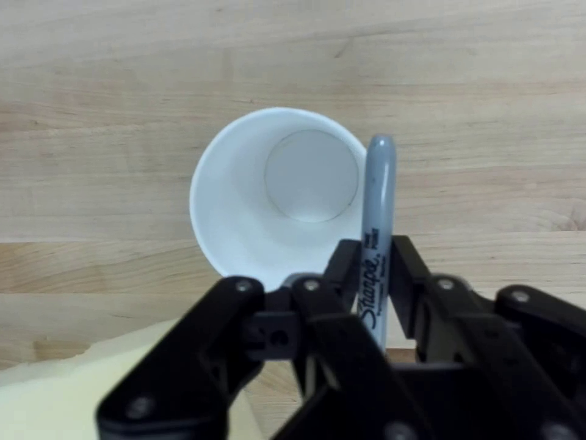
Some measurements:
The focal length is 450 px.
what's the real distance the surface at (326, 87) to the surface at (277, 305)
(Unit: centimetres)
They're about 20.3cm apart.
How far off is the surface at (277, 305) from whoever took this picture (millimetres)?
That's 117mm.
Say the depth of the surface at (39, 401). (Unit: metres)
It's roughly 0.312m from the lens.
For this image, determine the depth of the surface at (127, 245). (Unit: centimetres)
Somewhere near 33.7cm.
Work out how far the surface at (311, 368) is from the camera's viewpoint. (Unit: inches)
About 4.4in.
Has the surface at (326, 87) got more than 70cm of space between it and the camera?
no
